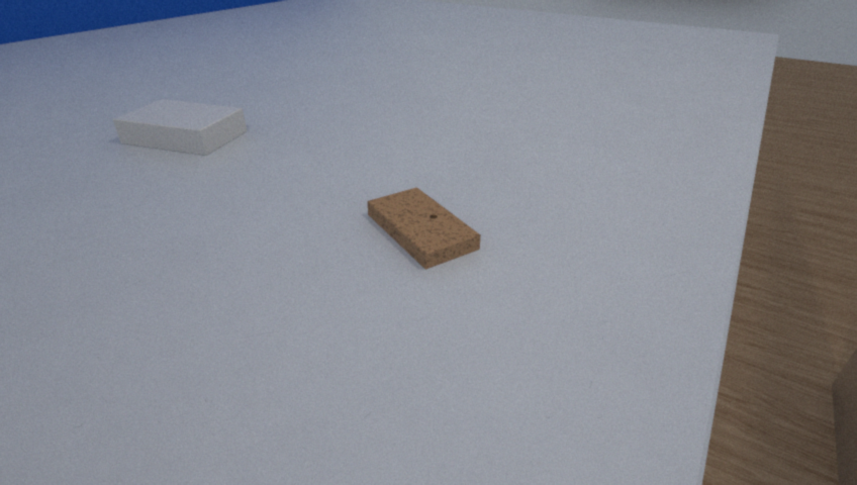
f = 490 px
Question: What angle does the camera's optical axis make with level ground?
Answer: 33°

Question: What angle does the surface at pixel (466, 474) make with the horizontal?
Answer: 0°

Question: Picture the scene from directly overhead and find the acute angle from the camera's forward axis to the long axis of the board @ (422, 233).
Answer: 33°

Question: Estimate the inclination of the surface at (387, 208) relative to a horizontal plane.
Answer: 0°

